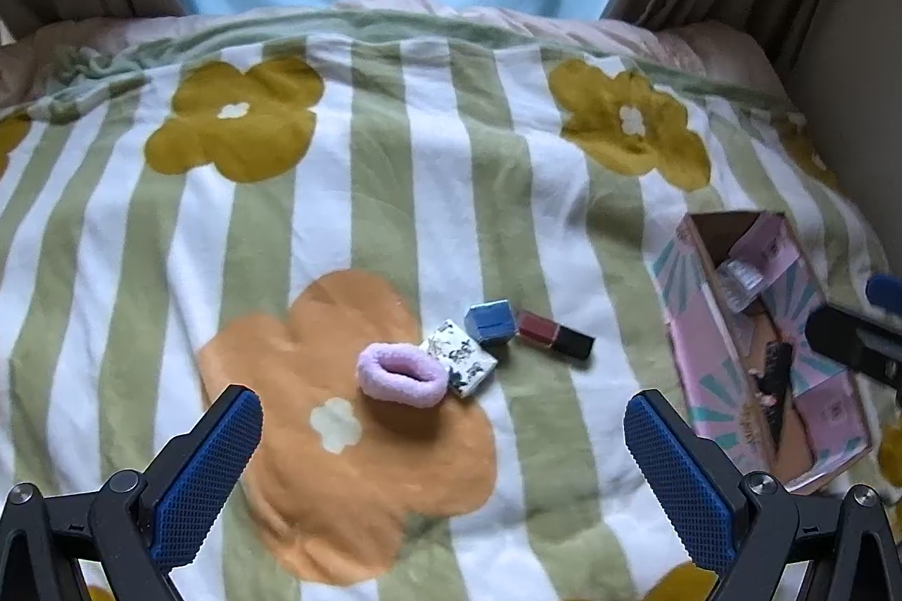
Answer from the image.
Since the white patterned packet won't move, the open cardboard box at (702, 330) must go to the left in the image to meet it.
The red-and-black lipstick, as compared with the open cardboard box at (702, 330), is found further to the left in the image.
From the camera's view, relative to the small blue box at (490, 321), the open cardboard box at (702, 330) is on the right.
